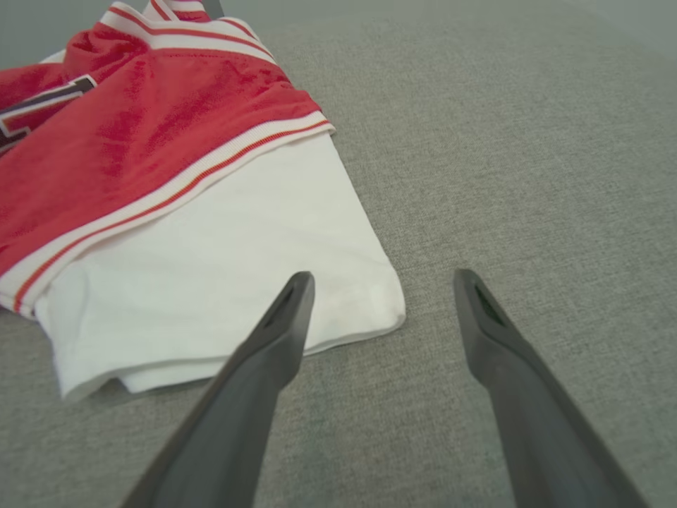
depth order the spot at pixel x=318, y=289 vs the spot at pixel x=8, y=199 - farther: spot at pixel x=8, y=199
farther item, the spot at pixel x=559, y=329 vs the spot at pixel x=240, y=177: spot at pixel x=240, y=177
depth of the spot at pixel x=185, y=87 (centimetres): 19.4
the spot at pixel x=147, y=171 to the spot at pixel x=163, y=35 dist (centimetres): 10.4
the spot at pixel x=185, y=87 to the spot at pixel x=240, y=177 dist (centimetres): 6.6
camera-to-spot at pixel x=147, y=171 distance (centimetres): 17.6
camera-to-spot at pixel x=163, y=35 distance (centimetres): 21.8
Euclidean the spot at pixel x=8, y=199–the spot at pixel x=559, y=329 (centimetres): 23.7
